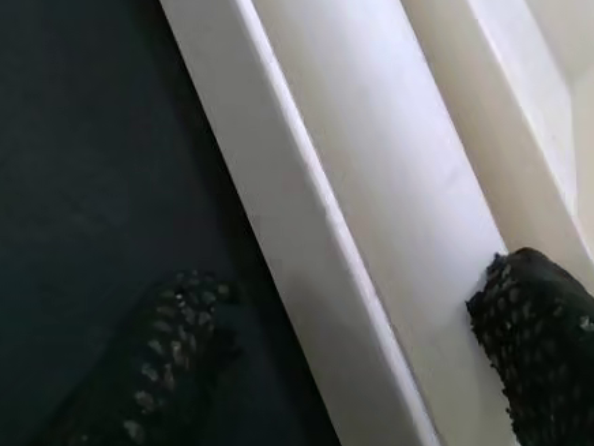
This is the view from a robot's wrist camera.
For this image, is the camera closer to point (34,137) or not, when compared with point (160,433)? Yes or no? No.
From this vantage point, how far off is point (412,198)? 102 mm.
Is point (119,287) less than 50 mm away from where the picture was taken? Yes or no? No.
